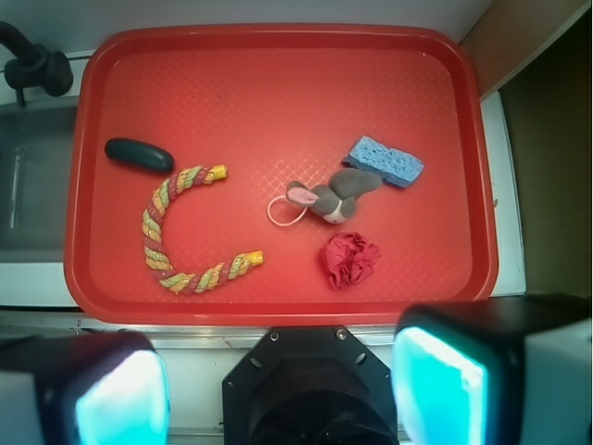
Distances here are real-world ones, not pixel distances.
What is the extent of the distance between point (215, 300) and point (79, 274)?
0.437ft

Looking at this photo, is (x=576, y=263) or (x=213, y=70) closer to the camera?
(x=576, y=263)

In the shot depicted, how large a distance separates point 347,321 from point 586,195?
0.226 m

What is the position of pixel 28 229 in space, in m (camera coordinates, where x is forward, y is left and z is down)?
(0.305, 0.268, 0.003)

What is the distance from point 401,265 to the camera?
11.33 inches

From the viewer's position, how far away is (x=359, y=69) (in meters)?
0.309

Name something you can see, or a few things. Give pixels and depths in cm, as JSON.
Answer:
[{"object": "dark faucet", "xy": [36, 64], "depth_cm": 29.3}, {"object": "plastic pickle", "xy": [139, 155], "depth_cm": 28.5}, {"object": "crumpled red cloth", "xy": [349, 260], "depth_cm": 25.7}, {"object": "red tray", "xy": [278, 74], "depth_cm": 30.8}, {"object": "grey mouse toy", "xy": [327, 196], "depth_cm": 25.6}, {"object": "blue sponge", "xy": [385, 160], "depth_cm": 27.9}]

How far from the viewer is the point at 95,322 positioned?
287 millimetres

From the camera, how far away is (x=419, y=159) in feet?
0.982

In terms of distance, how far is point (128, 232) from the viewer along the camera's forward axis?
292 millimetres

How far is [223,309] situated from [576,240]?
0.316m

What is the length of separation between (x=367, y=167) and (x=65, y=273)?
302 millimetres

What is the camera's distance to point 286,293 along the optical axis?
0.285 metres

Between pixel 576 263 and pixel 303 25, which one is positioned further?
pixel 303 25

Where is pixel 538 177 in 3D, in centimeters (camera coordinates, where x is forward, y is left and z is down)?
(27.4, -24.7, -4.7)

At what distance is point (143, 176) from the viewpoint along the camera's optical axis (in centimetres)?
29.7

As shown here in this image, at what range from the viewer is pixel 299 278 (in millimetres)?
286
